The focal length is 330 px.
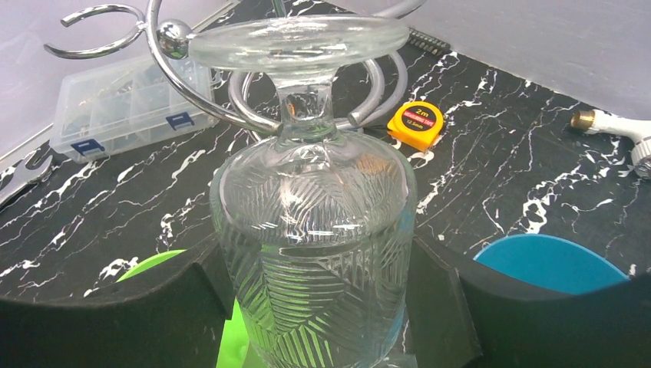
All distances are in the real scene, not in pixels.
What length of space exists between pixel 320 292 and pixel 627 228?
14.35 inches

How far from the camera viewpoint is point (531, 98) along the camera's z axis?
0.414 metres

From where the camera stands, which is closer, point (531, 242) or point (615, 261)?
point (531, 242)

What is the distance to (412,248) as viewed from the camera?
4.85 inches

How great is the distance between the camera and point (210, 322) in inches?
4.30

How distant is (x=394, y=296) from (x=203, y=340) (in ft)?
0.219

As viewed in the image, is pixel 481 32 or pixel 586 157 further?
pixel 481 32

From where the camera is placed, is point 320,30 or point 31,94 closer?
point 320,30

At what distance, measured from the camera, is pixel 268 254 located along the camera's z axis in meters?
0.103

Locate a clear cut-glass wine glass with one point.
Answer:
(315, 222)

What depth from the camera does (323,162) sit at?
0.109m

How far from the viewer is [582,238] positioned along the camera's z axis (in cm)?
32.0

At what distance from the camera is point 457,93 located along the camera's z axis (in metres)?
0.430

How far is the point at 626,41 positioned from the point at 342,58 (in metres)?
0.409

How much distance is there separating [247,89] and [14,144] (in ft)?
1.109

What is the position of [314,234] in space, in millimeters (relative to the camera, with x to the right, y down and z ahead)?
(-4, 14, 100)

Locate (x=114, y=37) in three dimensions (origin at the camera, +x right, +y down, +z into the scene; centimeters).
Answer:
(-36.1, -25.5, 56.0)

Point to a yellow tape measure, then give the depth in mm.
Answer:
[415,123], 387 mm

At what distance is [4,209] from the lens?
412 mm
